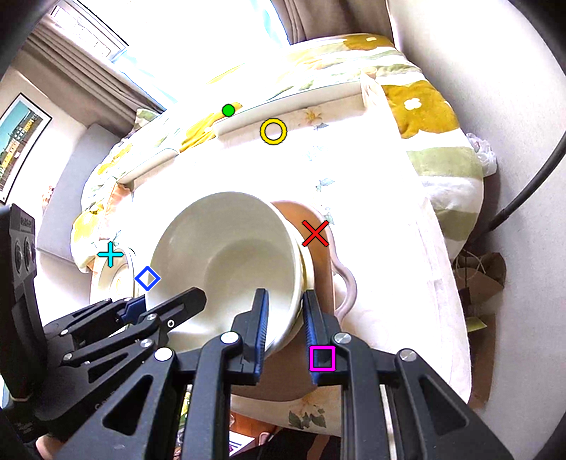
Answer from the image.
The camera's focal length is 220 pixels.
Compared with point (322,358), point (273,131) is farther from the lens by nine inches.
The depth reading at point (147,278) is five inches.
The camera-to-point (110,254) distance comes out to twelve inches.
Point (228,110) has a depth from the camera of twenty-eight inches.
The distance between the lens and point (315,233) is six inches.
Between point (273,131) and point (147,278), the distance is ten inches.
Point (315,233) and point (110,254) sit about fourteen inches from each other.
